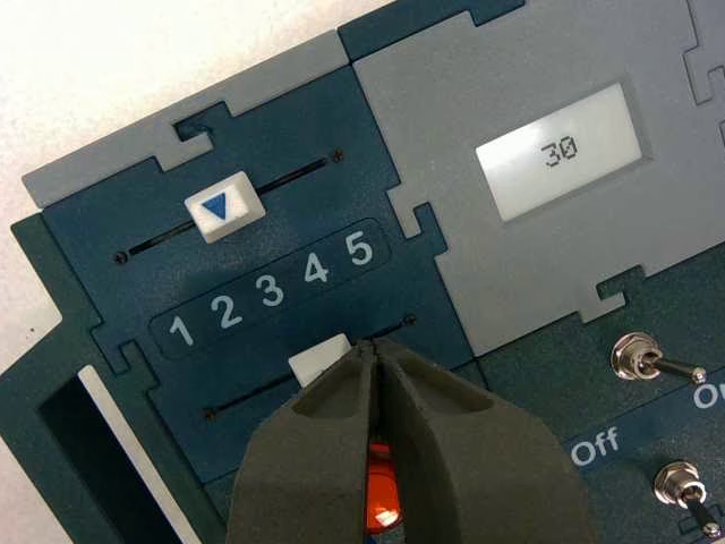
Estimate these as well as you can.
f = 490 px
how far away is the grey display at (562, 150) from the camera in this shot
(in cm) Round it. 15
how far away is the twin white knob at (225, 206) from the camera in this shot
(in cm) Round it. 13
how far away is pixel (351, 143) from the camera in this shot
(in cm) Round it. 15
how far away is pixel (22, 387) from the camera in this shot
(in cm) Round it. 15
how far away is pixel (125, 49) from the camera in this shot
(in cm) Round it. 15
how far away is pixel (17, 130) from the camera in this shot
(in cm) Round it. 15
